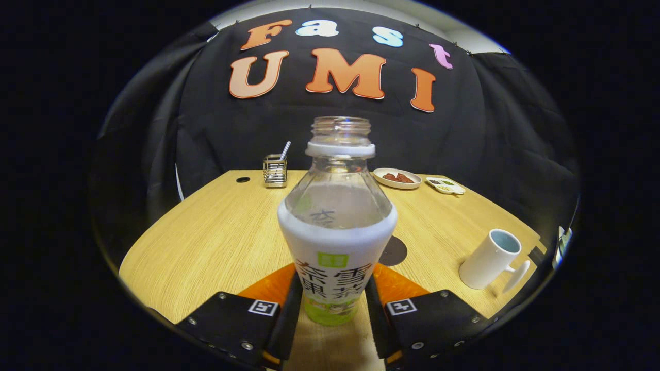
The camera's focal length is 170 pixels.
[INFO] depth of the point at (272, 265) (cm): 22.4
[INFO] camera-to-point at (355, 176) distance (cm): 7.8
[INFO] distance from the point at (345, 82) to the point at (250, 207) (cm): 66.4
